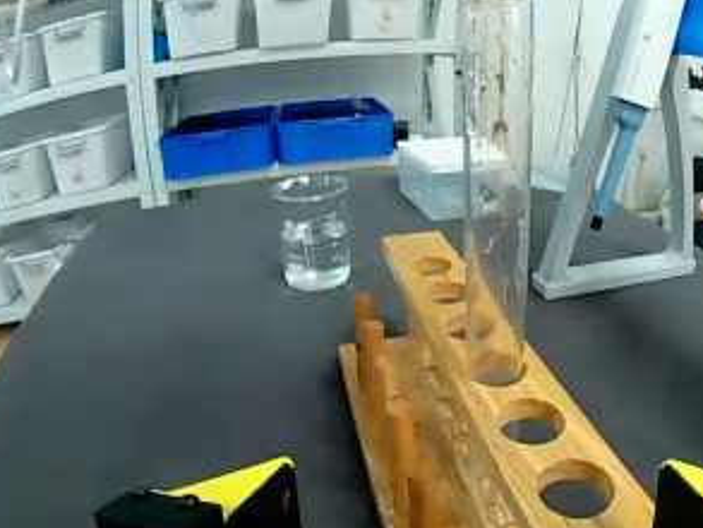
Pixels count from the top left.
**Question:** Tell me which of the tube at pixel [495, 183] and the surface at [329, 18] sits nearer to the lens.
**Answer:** The tube at pixel [495, 183] is closest.

